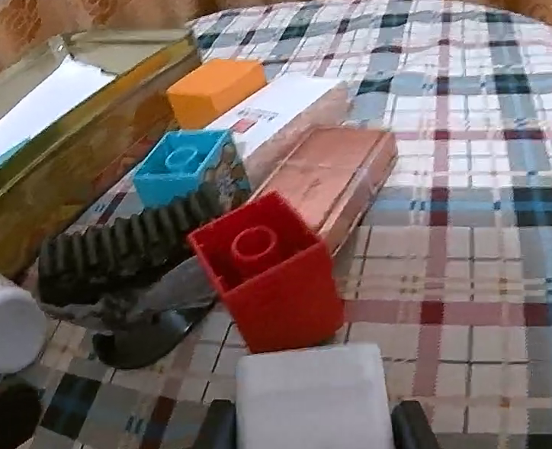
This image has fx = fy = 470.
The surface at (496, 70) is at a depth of 251mm.
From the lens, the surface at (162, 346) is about 161mm away.
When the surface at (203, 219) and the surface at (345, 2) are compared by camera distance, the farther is the surface at (345, 2).
